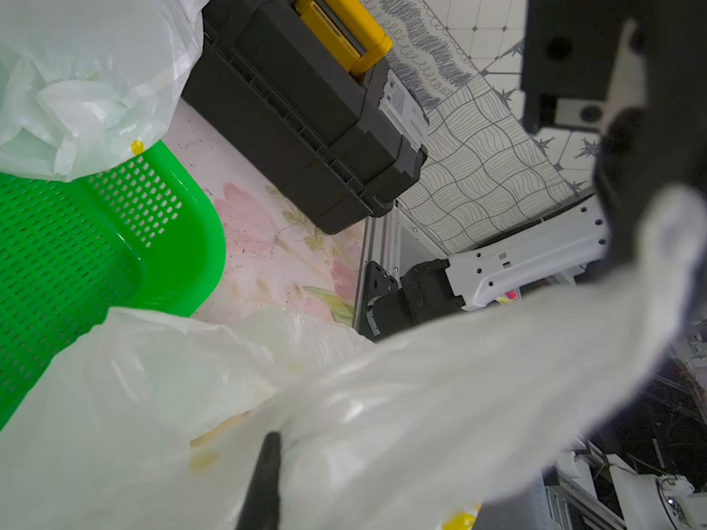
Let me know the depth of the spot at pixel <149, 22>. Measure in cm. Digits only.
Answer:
25.5
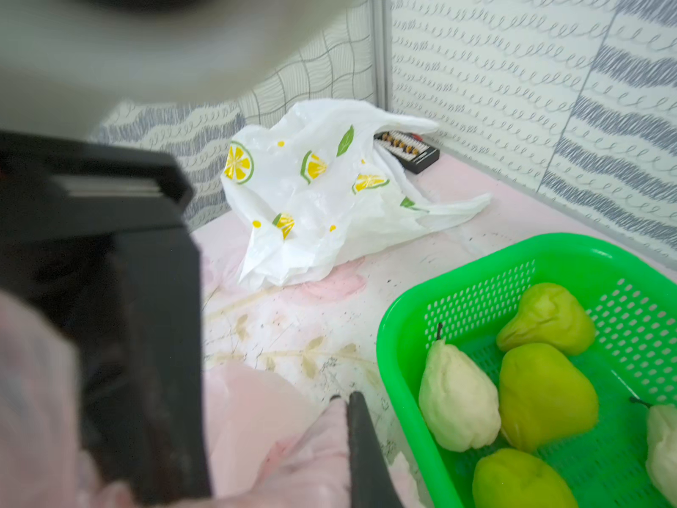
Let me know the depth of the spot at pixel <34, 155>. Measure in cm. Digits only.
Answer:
6.3
